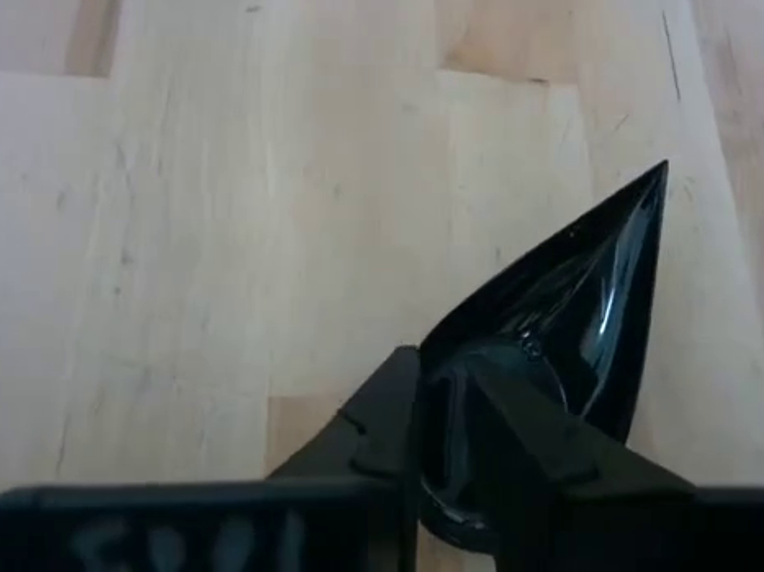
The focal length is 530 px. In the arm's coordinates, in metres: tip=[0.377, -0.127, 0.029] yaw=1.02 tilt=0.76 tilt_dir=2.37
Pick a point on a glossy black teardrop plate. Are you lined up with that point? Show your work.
Glossy black teardrop plate: pixel (575, 311)
Where the gripper would land if it went straight down: (447, 374)
Gap right in the image ≈ 0.026 m
Gap up in the image ≈ 0.013 m
Image right, in the arm's axes = (cos(yaw), sin(yaw)) = (cos(1.02), sin(1.02)) = (0.523, 0.852)
Image up, in the arm's axes = (-sin(yaw), cos(yaw)) = (-0.852, 0.523)
Move = gap right × image right + gap up × image up = 0.026 × (0.523, 0.852) + 0.013 × (-0.852, 0.523) = (0.003, 0.029) m
New position = tip + move = (0.377, -0.127) + (0.003, 0.029) = (0.380, -0.098) m
Length of the move = √(0.003² + 0.029²) = 0.029 m
Lined up (within 0.02 m)? 0.029 ≥ 0.02, so no
